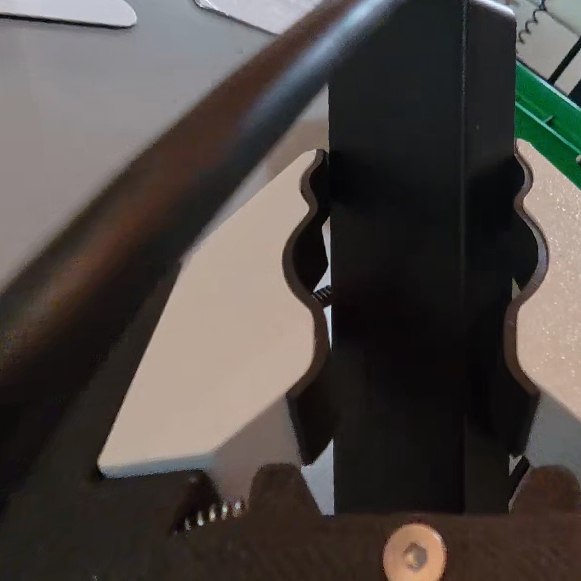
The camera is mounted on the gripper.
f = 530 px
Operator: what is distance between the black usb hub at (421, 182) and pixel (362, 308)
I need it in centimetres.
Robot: 3.3 cm
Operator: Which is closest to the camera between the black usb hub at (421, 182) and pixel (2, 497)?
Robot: pixel (2, 497)
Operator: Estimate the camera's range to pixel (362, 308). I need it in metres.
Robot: 0.125 m
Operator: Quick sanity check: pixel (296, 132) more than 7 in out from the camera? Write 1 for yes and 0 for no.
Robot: 1
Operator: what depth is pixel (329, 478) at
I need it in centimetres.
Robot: 20.7 cm
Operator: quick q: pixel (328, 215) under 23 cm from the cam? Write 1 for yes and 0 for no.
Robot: 1
